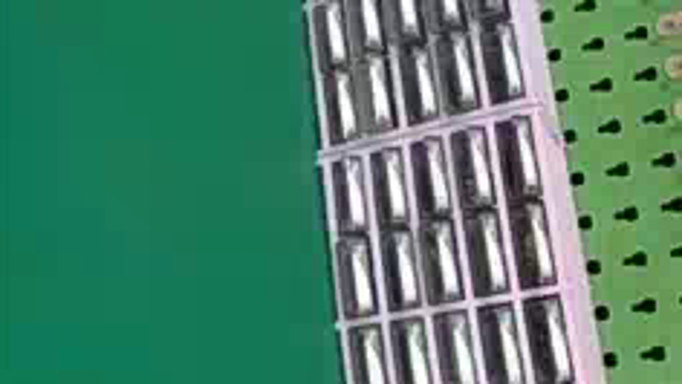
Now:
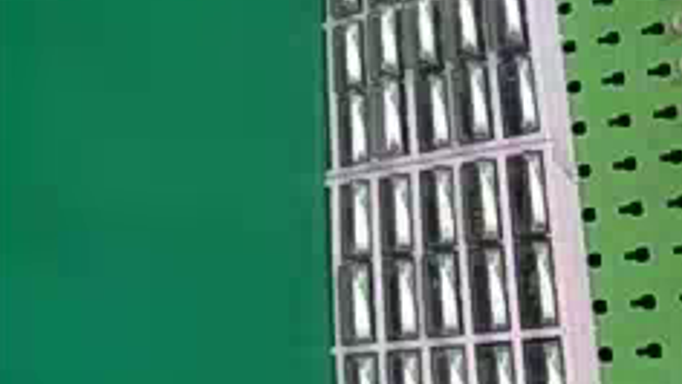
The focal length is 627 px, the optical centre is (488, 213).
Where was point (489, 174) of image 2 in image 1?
[479, 142]
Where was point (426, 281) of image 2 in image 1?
[424, 250]
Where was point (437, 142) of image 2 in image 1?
[426, 115]
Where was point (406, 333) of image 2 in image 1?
[407, 303]
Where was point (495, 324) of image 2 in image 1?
[495, 287]
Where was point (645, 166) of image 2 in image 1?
[629, 127]
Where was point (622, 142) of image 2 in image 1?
[605, 107]
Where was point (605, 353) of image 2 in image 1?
[601, 311]
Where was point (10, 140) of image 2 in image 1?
[13, 124]
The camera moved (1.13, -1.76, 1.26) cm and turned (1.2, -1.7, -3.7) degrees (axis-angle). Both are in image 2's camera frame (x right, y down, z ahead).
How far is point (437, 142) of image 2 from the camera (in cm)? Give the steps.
Same point in image 1: (426, 115)
Lens distortion: small
Corrected for the turn = (426, 115) rotated by (-1.2, 1.7, 3.7) degrees = (451, 125)
Disparity in y = 125 - 142 = -17 px
Pixels from centre = 125 - 213 = -88 px
Depth = (focal length * move down - pixels from centre * move ahead) / disparity = (627 * (-1.76) - (-88) * 1.26) / (-17) = (-1103.52 - (-110.88)) / (-17) = -992.64 / (-17) = 58.4 cm
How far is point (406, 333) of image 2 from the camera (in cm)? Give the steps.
Same point in image 1: (407, 303)
Lens distortion: small
Corrected for the turn = (407, 303) rotated by (-1.2, 1.7, 3.7) degrees = (420, 311)
Disparity in y = 311 - 333 = -22 px
Pixels from centre = 311 - 213 = 98 px
Depth = (focal length * move down - pixels from centre * move ahead) / disparity = (627 * (-1.76) - 98 * 1.26) / (-22) = (-1103.52 - 123.48) / (-22) = -1227 / (-22) = 55.8 cm
